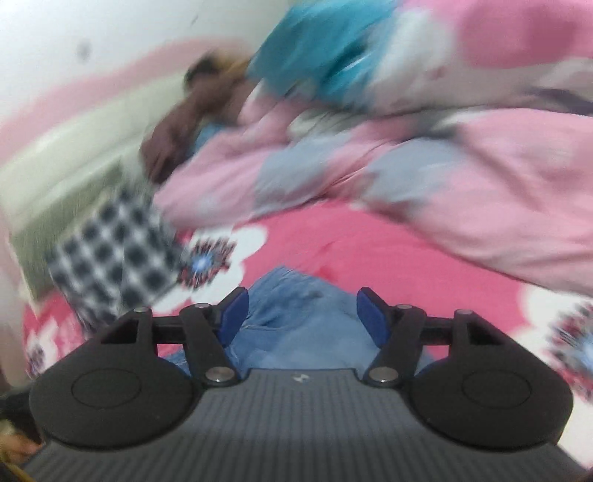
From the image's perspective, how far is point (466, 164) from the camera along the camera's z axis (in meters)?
0.360

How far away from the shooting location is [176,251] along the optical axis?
48.9 centimetres

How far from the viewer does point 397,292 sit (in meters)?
0.319

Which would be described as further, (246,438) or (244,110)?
(244,110)

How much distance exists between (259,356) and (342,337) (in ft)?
0.302

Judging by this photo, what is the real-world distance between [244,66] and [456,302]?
104.4 centimetres

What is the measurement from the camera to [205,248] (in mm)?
524

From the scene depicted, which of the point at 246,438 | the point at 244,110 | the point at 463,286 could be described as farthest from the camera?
the point at 244,110

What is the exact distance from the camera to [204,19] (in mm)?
1090

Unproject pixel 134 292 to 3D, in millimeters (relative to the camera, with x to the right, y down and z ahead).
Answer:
(-287, 107, 407)

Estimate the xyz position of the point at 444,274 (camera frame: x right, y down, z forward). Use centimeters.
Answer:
(18.1, 5.5, 31.4)

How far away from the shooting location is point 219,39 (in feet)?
3.860

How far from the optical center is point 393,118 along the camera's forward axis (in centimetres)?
48.6

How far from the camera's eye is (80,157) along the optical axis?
0.721 m

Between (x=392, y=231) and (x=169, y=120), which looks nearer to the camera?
(x=392, y=231)

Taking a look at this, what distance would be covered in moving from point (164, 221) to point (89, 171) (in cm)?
54.4

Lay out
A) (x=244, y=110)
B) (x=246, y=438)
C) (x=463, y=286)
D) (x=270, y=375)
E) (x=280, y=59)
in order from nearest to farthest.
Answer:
(x=246, y=438) < (x=270, y=375) < (x=463, y=286) < (x=280, y=59) < (x=244, y=110)

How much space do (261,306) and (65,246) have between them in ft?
1.434

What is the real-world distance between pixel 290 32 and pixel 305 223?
39.3cm

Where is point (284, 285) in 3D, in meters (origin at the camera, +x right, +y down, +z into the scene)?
(-0.022, 0.071, 0.351)

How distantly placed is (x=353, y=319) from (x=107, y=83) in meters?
1.162

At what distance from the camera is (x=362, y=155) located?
499mm

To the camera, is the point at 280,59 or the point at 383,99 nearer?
the point at 383,99
